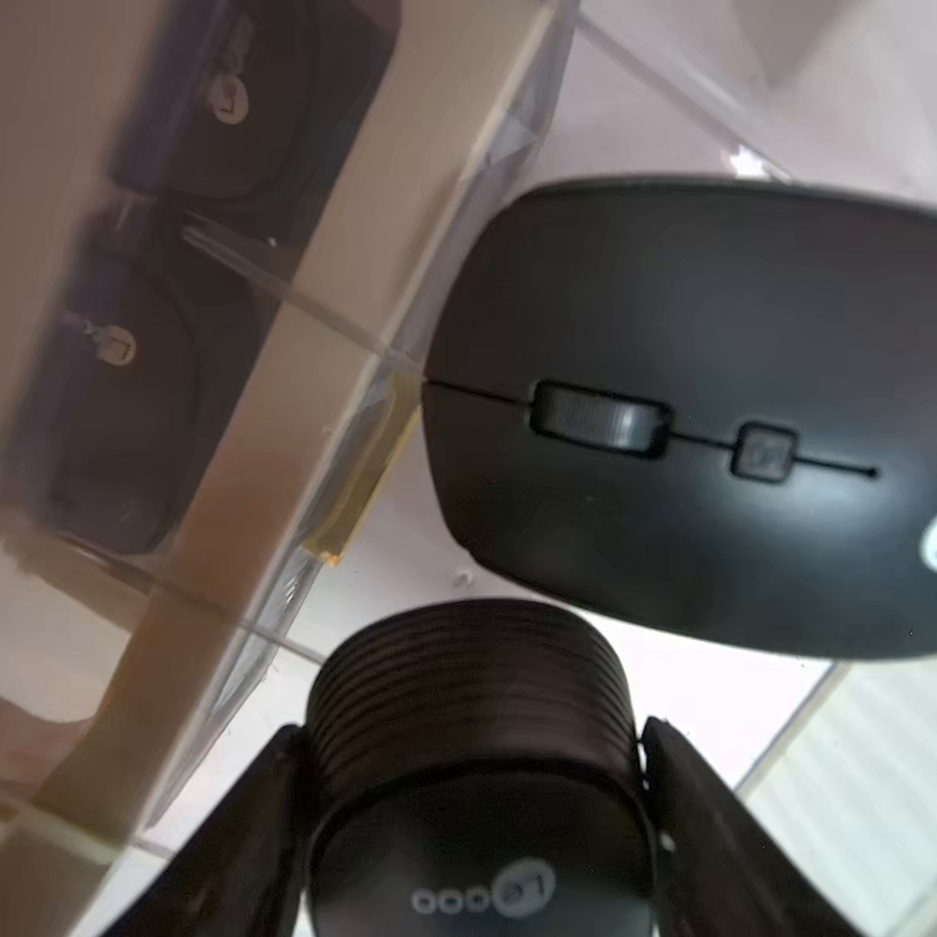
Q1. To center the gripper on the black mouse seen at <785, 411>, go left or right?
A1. right

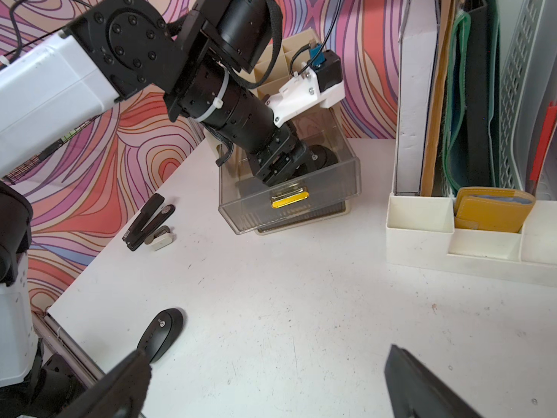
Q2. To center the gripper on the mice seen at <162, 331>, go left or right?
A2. left

